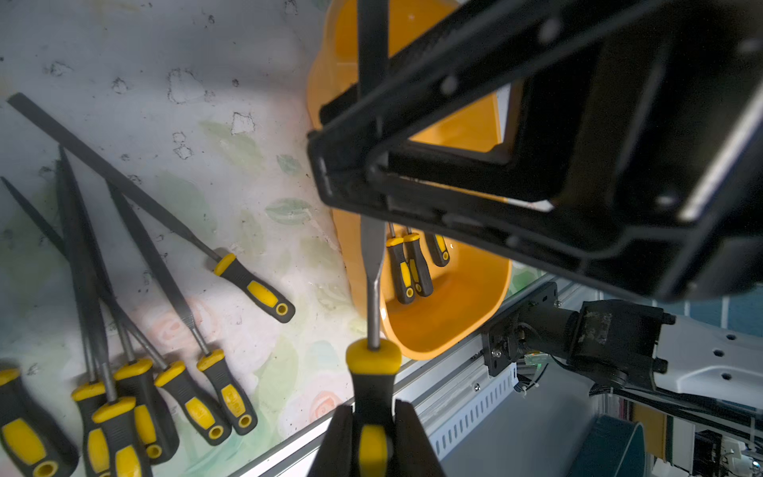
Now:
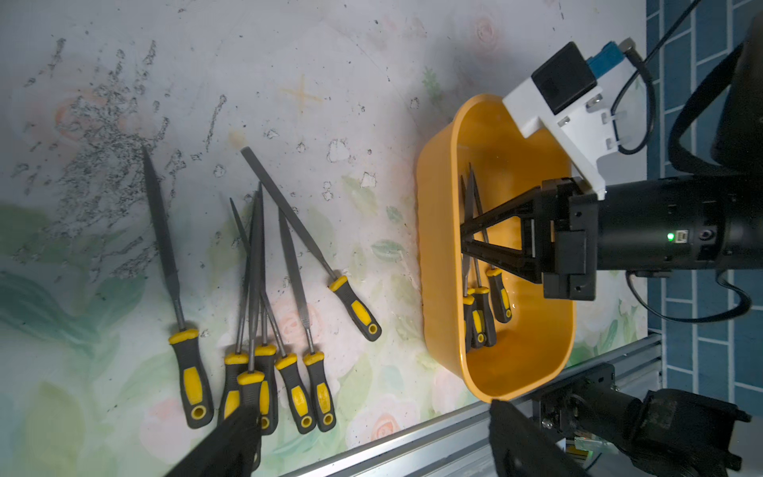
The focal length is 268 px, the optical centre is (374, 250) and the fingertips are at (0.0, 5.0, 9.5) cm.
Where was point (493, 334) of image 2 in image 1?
[428, 282]
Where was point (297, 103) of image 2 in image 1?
[93, 16]
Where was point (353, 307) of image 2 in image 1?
[251, 289]
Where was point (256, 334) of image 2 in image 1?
[111, 353]
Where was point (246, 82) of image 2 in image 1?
out of view
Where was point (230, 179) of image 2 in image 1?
[4, 149]
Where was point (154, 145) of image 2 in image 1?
out of view
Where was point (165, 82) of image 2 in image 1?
out of view
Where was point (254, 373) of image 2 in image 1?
[118, 402]
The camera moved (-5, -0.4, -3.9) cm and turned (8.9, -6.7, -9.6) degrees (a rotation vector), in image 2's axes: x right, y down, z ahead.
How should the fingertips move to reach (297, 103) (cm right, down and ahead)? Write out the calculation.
Match in image 1: (93, 16)
Lens distortion: small
With the camera's turn undone = (93, 16) rotated by (-8.9, 6.7, 9.6) degrees = (207, 66)
Parallax in x = 207 - 297 = -90 px
Pixels from centre = 207 - 374 = -167 px
Depth = (focal length * move right - pixels from centre * move ahead) / parallax = (268 * (-5) - (-167) * (-3.9)) / (-90) = (-1340 - 651.3) / (-90) = -1991.3 / (-90) = 22.1 cm
Right of the camera: about -6.4 cm
Down from the camera: about -11.4 cm
Offset = (right, down, depth) - fingertips = (-6.4, -11.4, 22.1) - (0.0, 5.0, 9.5) = (-6.4, -16.4, 12.6) cm
Between the fingers? no
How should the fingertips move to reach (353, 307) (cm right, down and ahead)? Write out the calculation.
Match in image 1: (251, 289)
Lens distortion: small
With the camera's turn undone = (251, 289) rotated by (-8.9, 6.7, 9.6) degrees = (276, 311)
Parallax in x = 276 - 353 = -77 px
Pixels from centre = 276 - 374 = -98 px
Depth = (focal length * move right - pixels from centre * move ahead) / parallax = (268 * (-5) - (-98) * (-3.9)) / (-77) = (-1340 - 382.2) / (-77) = -1722.2 / (-77) = 22.4 cm
Right of the camera: about -1.7 cm
Down from the camera: about 4.4 cm
Offset = (right, down, depth) - fingertips = (-1.7, 4.4, 22.4) - (0.0, 5.0, 9.5) = (-1.7, -0.6, 12.9) cm
Between the fingers? no
